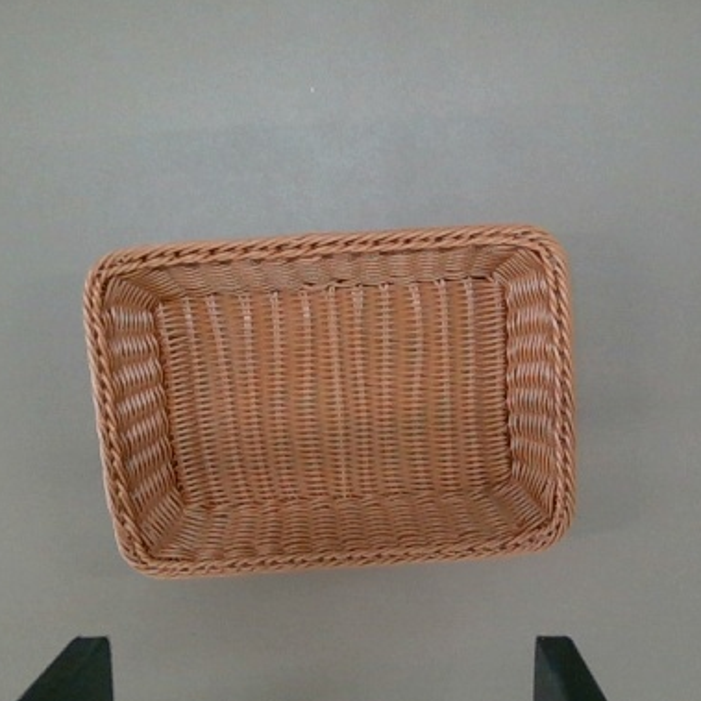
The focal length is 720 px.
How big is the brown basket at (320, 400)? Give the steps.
Physical size ≈ 33.5 cm
Edge pixels: (99, 415), (569, 384)
Apparent size = √((569 - 99)² + (415 - 384)²) = 471 px
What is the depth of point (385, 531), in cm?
54.9
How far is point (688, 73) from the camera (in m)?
0.543
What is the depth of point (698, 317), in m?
0.571
